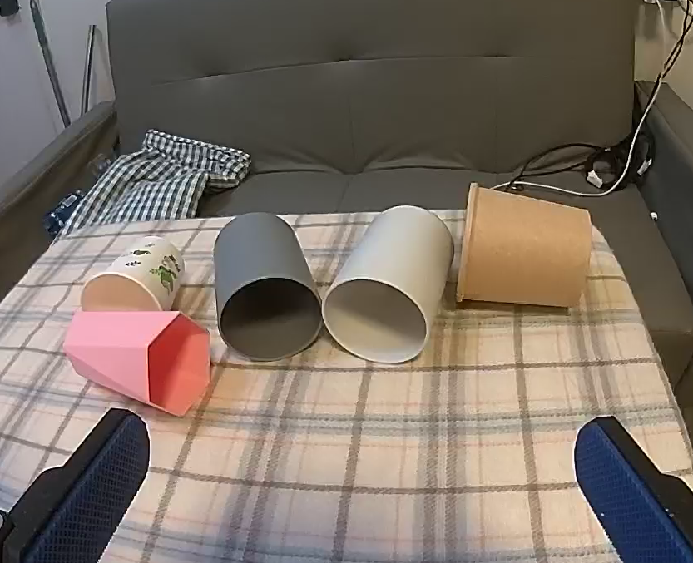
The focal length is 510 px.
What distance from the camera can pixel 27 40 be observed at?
45.33 inches

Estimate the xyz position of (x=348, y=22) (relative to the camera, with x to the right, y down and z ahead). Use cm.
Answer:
(0.2, -50.1, 90.4)

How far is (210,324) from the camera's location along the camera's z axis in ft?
1.279

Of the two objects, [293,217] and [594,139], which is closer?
[293,217]

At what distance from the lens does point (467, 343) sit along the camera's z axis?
34.3 cm

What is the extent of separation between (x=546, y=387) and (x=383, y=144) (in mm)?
780

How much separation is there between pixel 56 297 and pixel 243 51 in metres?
0.727

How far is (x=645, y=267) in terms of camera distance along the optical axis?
2.256ft

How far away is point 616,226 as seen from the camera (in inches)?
30.53

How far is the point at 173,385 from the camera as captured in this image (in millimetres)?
313

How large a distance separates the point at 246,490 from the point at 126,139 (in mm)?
1078

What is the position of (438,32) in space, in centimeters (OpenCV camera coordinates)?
(17.0, -46.9, 87.7)

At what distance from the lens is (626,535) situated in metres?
0.077

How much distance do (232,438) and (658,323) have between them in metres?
0.575

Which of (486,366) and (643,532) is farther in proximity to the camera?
(486,366)

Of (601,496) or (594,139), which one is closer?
(601,496)

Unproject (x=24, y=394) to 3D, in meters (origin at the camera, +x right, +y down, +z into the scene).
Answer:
(-0.254, 0.090, 0.341)

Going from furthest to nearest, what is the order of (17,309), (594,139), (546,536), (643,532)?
1. (594,139)
2. (17,309)
3. (546,536)
4. (643,532)

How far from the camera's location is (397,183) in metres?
0.966

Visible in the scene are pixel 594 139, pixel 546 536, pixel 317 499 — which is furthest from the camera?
pixel 594 139

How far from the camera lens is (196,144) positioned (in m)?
1.060

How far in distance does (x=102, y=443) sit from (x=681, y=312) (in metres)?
0.729

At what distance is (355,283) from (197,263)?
18.4 cm
